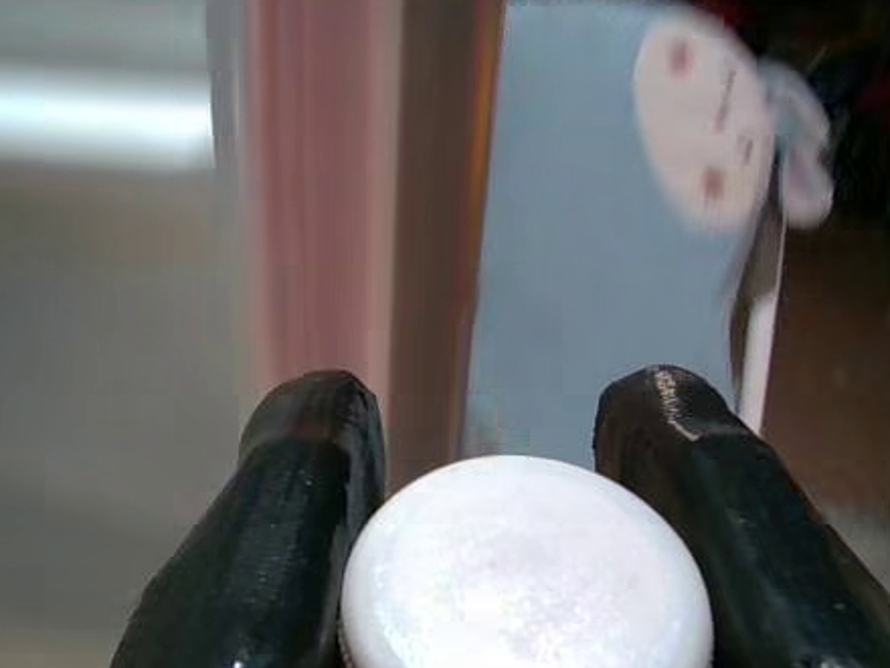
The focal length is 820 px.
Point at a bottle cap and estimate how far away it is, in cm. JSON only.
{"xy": [526, 618], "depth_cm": 6.0}
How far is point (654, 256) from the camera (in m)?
0.595
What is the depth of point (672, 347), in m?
0.596
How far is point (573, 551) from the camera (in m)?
0.064
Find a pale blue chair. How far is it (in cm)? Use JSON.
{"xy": [615, 221], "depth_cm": 59.3}
